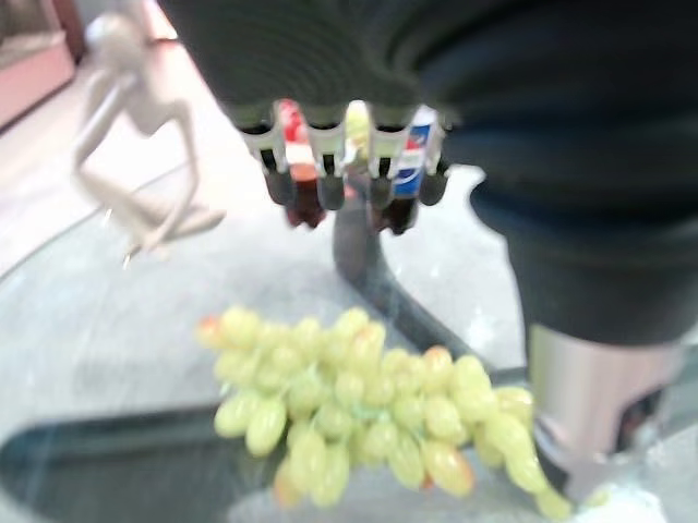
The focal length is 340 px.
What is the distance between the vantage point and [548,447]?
101mm

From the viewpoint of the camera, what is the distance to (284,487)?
0.219 m

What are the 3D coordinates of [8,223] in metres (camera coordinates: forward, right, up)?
(1.073, -1.102, 0.182)

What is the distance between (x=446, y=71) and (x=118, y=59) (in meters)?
0.381

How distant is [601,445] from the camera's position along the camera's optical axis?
0.291 feet

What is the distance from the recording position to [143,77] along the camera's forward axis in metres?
0.329

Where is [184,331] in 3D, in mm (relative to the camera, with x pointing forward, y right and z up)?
(330, -166, -49)

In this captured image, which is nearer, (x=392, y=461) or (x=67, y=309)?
(x=392, y=461)

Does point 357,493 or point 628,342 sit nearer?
point 628,342

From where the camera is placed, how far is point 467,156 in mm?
61

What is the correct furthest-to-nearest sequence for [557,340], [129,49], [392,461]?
[129,49]
[392,461]
[557,340]

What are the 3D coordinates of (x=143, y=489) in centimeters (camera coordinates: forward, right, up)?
(23.6, -14.7, -14.4)

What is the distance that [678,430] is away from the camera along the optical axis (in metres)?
0.255

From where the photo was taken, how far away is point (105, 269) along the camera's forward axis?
0.387m

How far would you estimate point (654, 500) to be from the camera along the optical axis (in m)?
0.228

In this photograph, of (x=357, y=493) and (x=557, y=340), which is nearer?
(x=557, y=340)

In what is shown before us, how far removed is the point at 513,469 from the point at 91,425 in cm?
30.9

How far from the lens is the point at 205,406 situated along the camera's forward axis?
275 mm

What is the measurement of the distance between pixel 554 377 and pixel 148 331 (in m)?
0.351

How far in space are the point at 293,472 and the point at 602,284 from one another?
201 millimetres

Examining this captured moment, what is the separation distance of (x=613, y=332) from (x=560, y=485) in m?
0.066

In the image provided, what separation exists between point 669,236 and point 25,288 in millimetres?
509

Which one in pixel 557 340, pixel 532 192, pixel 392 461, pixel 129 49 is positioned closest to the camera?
pixel 532 192
